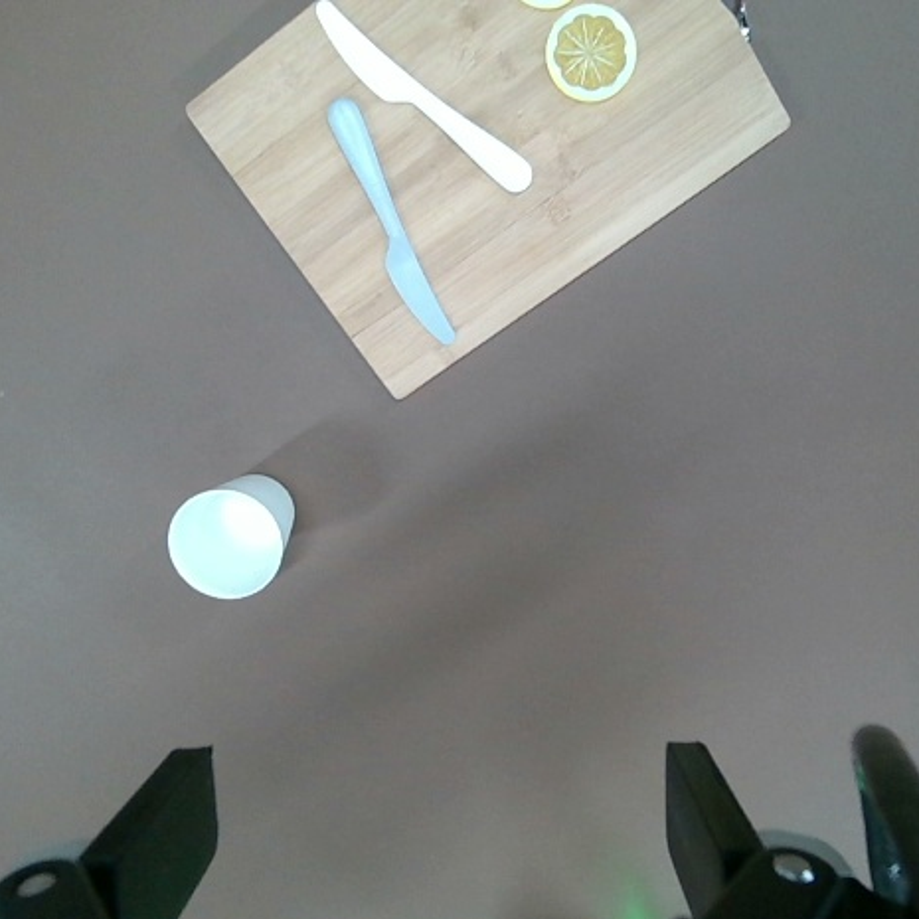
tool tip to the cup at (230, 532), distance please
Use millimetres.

386 mm

